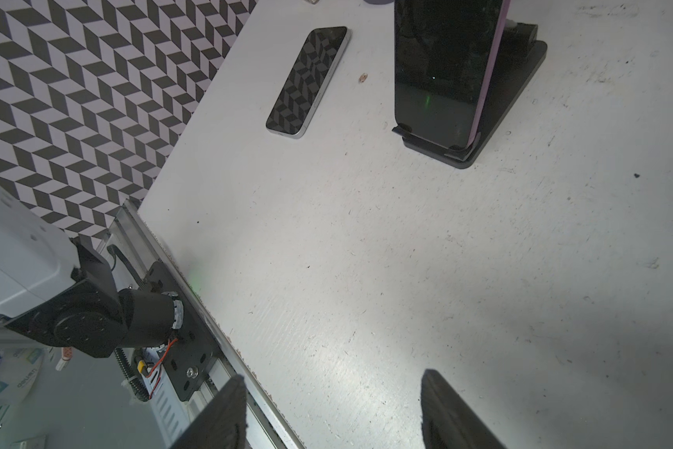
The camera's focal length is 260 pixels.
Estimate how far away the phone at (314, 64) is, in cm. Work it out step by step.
Physical size ≈ 15.5 cm
Edge pixels: (281, 134), (333, 27)
Size in pixels = √((333 − 281)² + (134 − 27)²) = 119 px
Distance = focal length × physical size / size in pixels = 260 × 15.5 / 119 = 33.9 cm
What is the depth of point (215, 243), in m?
0.352
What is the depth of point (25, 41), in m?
0.360
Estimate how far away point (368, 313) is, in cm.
23.0
